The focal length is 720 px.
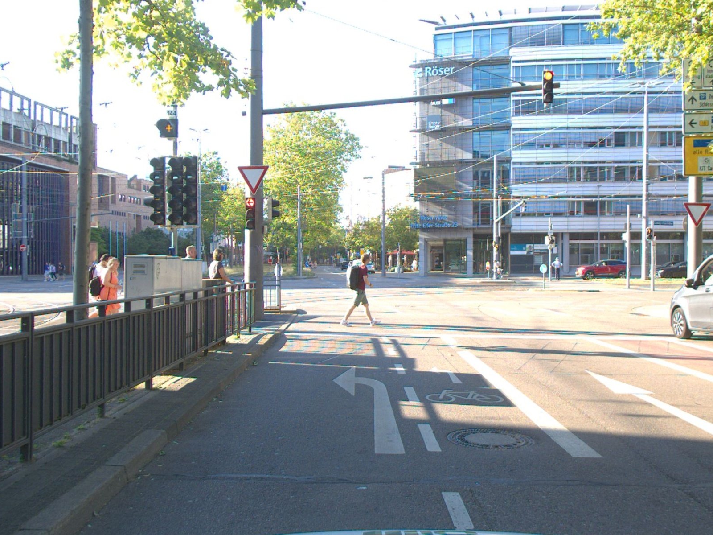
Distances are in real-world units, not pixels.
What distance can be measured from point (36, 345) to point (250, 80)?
6.68m

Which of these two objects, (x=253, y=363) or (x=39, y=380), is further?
(x=253, y=363)

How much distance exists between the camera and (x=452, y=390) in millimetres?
8695

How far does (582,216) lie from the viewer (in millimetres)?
71153

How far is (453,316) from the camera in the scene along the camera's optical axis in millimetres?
20659

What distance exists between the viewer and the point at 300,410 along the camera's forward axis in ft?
24.6

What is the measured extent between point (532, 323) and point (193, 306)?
37.6 ft

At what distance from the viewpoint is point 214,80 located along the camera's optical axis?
10854mm

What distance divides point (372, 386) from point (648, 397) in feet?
10.7

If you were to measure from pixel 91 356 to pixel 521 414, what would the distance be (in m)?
4.15

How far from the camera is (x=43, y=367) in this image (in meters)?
5.26

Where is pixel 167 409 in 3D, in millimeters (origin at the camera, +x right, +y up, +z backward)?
(-1791, -1284, -6894)

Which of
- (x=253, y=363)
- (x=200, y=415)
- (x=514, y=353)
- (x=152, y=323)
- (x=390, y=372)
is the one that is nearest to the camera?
(x=200, y=415)

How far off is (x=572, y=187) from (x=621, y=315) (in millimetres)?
51784

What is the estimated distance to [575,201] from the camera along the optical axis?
7135 centimetres

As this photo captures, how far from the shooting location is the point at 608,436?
21.1ft

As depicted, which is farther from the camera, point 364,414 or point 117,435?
point 364,414

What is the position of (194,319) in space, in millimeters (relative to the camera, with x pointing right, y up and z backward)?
(-2249, -689, -10078)

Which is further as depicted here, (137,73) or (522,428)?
(137,73)

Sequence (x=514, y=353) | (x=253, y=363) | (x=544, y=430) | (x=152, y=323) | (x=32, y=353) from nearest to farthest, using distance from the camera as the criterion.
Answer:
(x=32, y=353) < (x=544, y=430) < (x=152, y=323) < (x=253, y=363) < (x=514, y=353)

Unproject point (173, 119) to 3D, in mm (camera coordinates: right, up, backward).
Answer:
(-3784, 2919, -14983)

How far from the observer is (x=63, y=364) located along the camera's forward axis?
219 inches

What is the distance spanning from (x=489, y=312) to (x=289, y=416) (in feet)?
53.4
